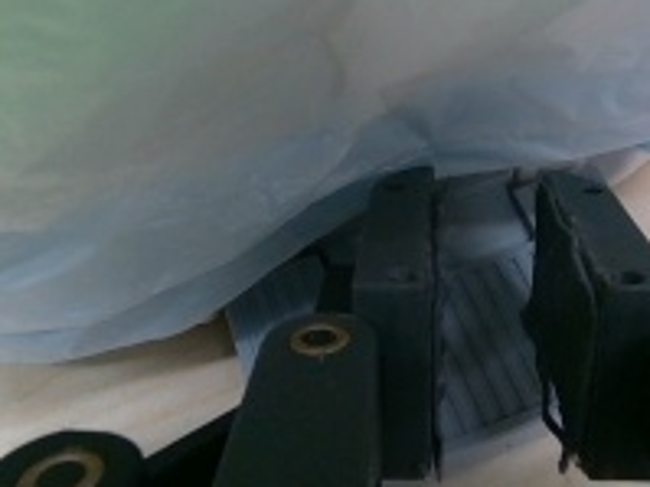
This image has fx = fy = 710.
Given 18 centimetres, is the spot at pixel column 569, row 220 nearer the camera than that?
yes
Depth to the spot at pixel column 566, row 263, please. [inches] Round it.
3 inches
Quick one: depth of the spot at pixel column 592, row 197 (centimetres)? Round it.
9 centimetres
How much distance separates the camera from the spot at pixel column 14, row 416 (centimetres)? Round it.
11 centimetres
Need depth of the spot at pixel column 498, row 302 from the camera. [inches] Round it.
4 inches
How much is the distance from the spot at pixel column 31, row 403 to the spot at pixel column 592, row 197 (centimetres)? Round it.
9 centimetres
